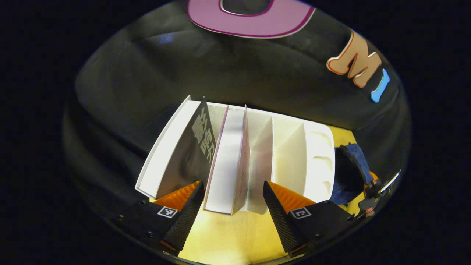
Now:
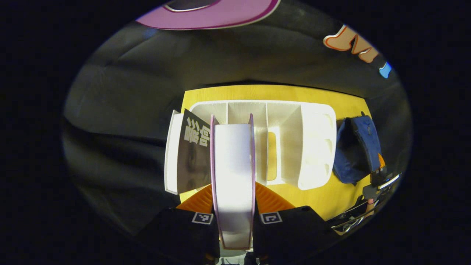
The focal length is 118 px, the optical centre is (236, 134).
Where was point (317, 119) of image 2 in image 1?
[318, 137]
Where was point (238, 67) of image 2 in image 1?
[244, 86]
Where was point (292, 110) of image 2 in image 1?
[294, 128]
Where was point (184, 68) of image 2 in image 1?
[193, 74]
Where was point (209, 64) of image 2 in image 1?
[218, 76]
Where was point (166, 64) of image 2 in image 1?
[180, 64]
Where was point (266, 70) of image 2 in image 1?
[268, 94]
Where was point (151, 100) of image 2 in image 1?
[148, 98]
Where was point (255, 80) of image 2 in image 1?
[254, 103]
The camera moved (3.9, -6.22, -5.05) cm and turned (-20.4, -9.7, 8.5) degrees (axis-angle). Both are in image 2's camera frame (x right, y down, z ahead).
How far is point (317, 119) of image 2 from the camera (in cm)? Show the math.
Match in image 1: (318, 137)
Lens distortion: too large to triangulate
Depth ≈ 24.9 cm
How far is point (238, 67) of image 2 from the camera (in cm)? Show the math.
Match in image 1: (244, 86)
Lens distortion: too large to triangulate
Depth ≈ 32.8 cm
